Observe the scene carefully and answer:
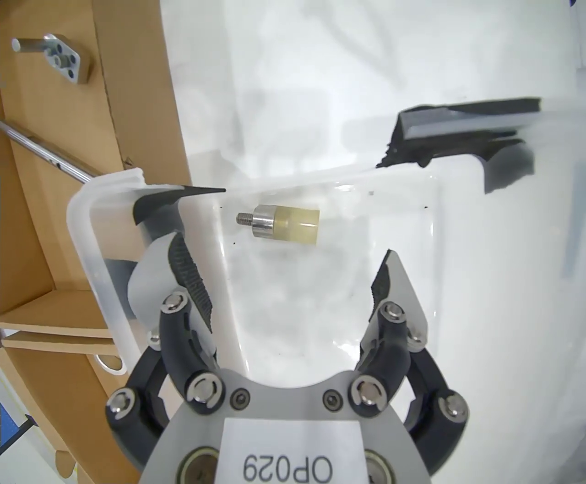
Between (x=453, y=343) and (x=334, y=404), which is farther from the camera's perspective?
(x=453, y=343)

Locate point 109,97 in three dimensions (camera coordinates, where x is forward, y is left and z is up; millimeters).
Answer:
(102, 88, 74)

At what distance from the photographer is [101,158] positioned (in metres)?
0.181

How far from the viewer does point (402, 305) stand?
90 millimetres

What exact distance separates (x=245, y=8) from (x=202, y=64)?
0.151 feet

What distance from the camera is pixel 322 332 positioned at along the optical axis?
0.193 m

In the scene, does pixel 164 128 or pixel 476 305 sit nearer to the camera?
pixel 164 128

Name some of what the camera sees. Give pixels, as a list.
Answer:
- clear tray [79, 216]

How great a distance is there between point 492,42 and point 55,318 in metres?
0.381

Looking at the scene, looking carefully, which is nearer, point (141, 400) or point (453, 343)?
point (141, 400)

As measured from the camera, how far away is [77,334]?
0.505 feet

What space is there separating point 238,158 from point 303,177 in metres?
0.051

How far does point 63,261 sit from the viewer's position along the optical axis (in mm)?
221

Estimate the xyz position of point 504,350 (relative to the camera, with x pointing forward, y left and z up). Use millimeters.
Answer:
(172, -187, -89)

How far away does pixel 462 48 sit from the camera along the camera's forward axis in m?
0.124

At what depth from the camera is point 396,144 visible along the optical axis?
68mm

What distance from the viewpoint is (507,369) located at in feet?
0.578

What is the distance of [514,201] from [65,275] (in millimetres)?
413
